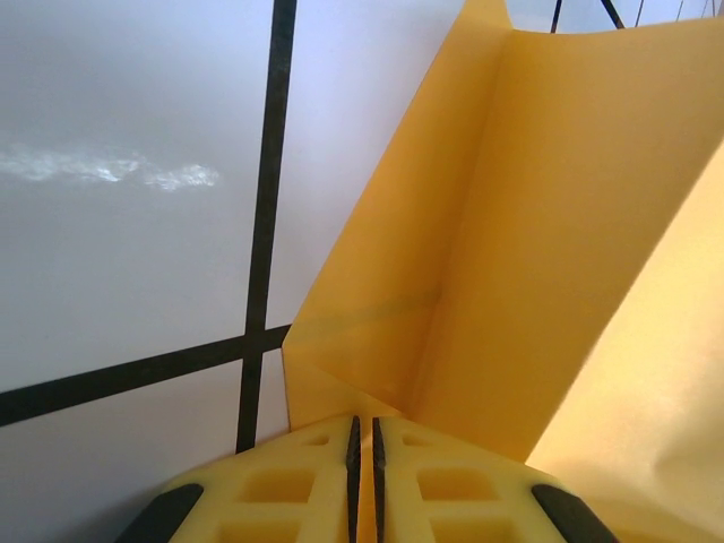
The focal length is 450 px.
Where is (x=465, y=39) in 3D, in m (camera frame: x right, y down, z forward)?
(0.023, -0.050, 0.095)

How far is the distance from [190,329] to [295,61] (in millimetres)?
41

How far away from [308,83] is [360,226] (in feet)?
0.091

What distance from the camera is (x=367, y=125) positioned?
0.080 m

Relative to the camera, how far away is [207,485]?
2.48 inches

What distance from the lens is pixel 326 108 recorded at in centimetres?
7.1

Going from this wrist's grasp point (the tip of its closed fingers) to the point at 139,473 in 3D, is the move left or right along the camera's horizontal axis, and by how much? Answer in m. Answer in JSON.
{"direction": "left", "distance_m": 0.032}

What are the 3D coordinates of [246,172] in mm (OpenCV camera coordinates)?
(-16, -14, 63)

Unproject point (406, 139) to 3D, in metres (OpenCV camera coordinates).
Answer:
(0.009, -0.027, 0.089)

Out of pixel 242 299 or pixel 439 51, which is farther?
pixel 439 51

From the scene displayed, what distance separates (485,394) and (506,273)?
0.025 metres

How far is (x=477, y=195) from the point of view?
0.103m

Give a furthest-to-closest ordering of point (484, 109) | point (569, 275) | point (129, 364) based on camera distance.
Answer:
1. point (484, 109)
2. point (569, 275)
3. point (129, 364)

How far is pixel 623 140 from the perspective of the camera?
0.069 meters

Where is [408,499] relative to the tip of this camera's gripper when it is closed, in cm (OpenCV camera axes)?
(0.5, -0.4, -3.4)

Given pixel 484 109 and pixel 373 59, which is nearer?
pixel 373 59

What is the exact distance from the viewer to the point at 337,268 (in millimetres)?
83

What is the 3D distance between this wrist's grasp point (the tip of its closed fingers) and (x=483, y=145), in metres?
0.071

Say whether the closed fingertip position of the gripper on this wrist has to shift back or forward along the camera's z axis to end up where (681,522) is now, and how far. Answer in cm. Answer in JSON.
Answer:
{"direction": "forward", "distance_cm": 2.5}

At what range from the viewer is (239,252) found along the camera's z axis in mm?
65

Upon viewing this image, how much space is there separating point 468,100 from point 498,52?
0.050ft

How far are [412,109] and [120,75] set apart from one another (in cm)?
5.5

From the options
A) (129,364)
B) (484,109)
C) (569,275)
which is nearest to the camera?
(129,364)

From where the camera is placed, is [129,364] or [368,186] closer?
[129,364]

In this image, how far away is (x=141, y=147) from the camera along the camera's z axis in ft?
0.168

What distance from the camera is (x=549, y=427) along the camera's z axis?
7.9 cm

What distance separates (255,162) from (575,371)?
0.061m
